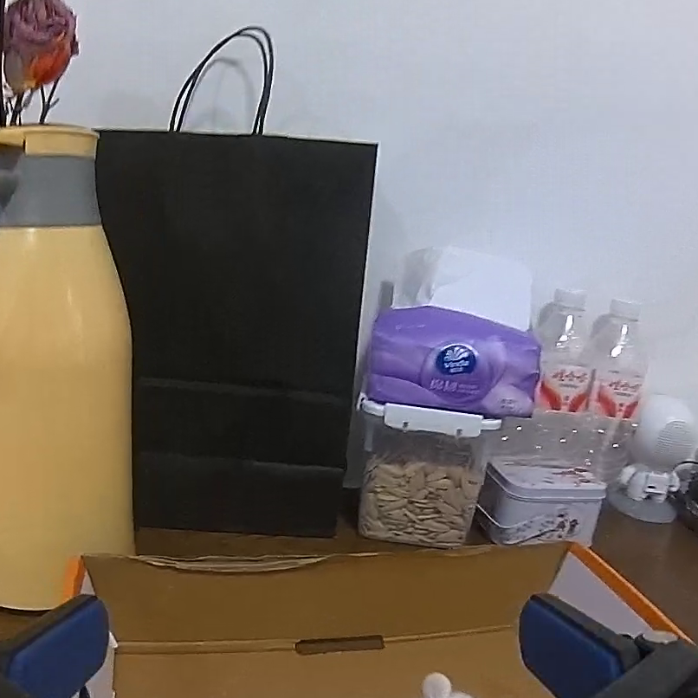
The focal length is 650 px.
**Does the width of the purple pouch exceed 32 millimetres?**
yes

**how big is the purple pouch lengthwise**
133 millimetres

